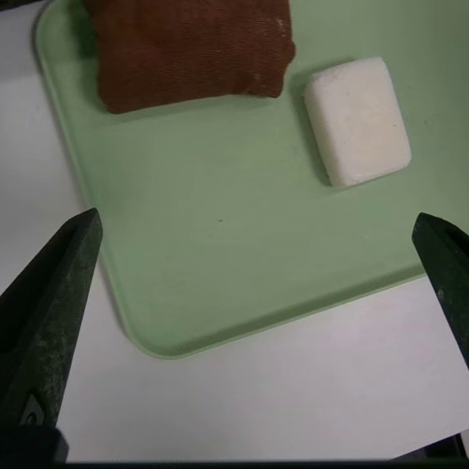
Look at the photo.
ok so the green tray and the dark brown towel, which one is further away from the camera in this shot -> the green tray
Determine the physical width of the white soap bar. (in cm) -> 6.3 cm
Tell me how far into the scene the white soap bar sits, measured from the camera. (in cm) -> 29.5 cm
